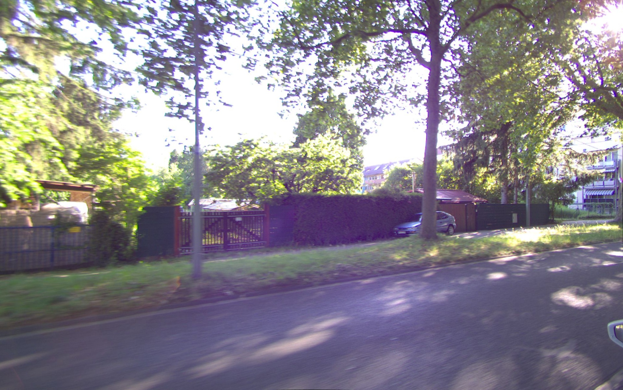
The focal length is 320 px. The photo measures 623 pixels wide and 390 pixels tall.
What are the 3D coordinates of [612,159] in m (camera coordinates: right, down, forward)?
(42.93, -5.23, 45.94)

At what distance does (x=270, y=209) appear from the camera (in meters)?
14.9

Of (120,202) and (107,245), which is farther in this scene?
(120,202)

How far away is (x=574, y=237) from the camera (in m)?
11.1

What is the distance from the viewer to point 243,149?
56.7ft

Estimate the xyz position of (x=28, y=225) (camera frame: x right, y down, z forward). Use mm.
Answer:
(-9112, 853, 10207)

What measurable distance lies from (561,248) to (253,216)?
36.6ft

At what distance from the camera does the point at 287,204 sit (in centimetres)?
1522

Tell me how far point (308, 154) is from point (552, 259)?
37.6 ft

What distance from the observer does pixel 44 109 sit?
11.7 m

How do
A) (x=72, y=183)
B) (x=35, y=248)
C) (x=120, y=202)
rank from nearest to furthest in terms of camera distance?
(x=35, y=248) < (x=120, y=202) < (x=72, y=183)

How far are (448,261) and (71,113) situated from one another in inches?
590

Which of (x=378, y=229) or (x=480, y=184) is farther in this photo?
(x=480, y=184)

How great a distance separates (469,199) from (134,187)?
2384 cm

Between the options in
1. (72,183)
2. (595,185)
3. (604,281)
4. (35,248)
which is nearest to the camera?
(604,281)

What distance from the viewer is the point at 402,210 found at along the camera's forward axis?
1879 cm

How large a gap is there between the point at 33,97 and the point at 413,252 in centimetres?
1338

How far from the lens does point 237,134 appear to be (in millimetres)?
16985

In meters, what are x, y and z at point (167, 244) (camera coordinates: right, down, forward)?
(-5.75, 1.78, 12.55)

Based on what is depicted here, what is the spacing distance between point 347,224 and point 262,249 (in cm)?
540

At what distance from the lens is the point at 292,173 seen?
18.6 m

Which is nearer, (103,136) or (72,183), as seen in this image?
(103,136)

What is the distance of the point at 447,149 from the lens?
29987 mm
